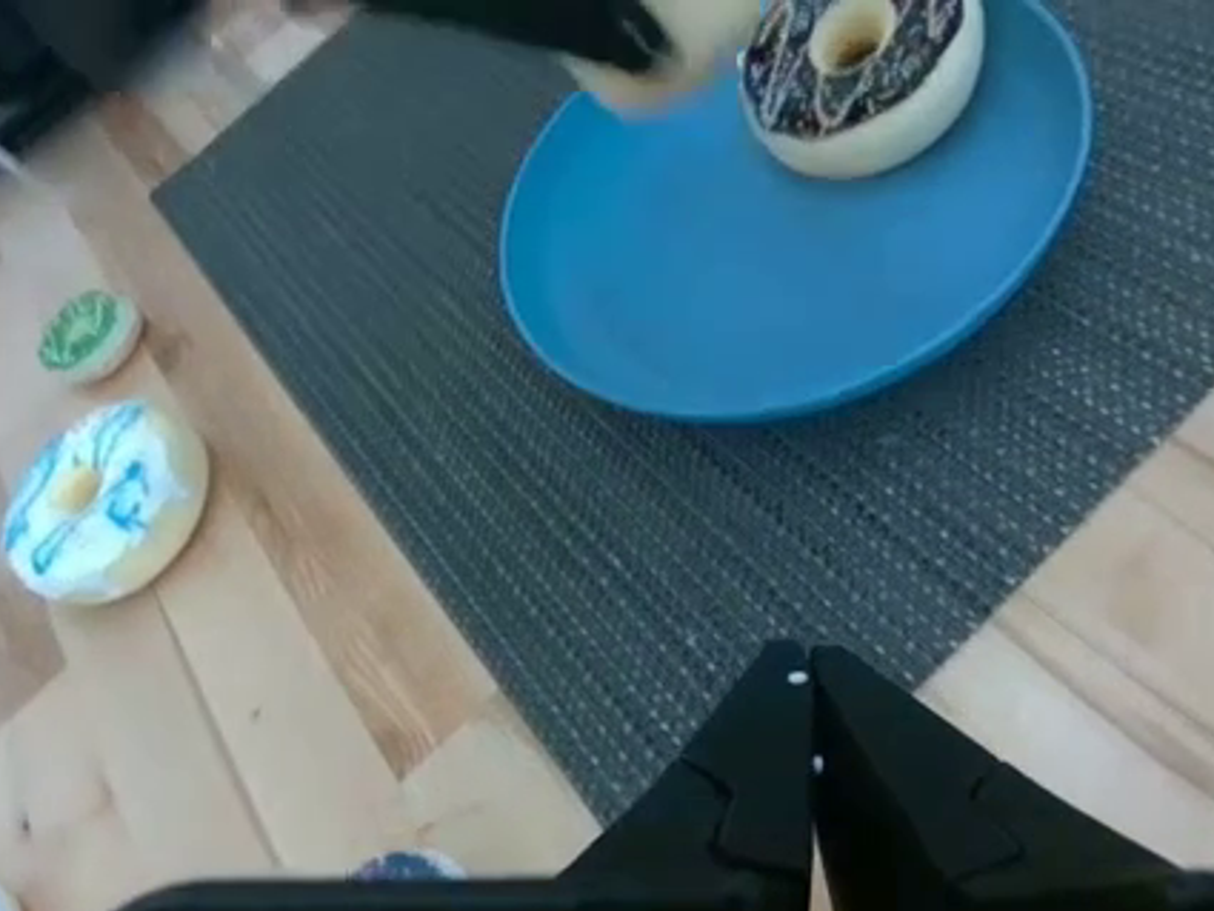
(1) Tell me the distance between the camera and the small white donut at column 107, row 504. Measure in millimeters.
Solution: 347 mm.
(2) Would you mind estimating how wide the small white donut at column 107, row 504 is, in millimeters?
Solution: 81 mm.
